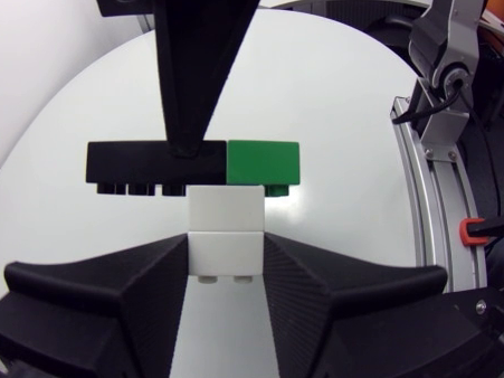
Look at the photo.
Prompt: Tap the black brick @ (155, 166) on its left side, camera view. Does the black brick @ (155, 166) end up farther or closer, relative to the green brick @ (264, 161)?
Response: closer

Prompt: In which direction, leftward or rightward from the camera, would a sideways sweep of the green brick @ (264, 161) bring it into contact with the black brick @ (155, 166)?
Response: leftward

